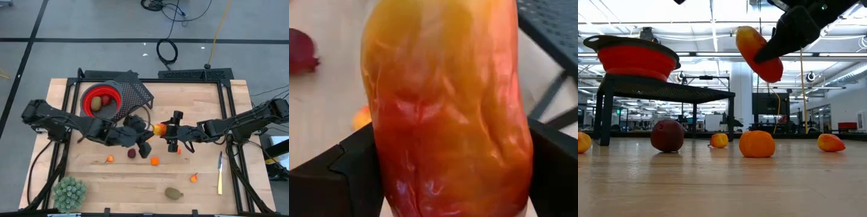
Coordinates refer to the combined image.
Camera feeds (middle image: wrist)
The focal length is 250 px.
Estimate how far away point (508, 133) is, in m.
0.068
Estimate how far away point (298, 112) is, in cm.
25.1
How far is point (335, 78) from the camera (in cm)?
28.5
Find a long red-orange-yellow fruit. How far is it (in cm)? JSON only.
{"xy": [444, 86], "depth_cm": 6.6}
